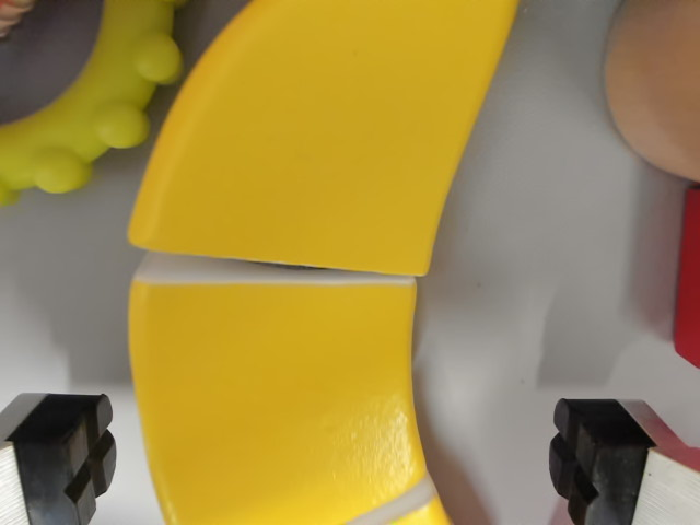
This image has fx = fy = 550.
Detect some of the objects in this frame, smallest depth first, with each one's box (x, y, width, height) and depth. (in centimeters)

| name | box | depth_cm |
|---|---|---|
| yellow toy banana | [130, 0, 386, 525] | 7.2 |
| brown egg | [606, 0, 94, 182] | 8.3 |
| yellow-green teething ring | [0, 0, 182, 206] | 8.6 |

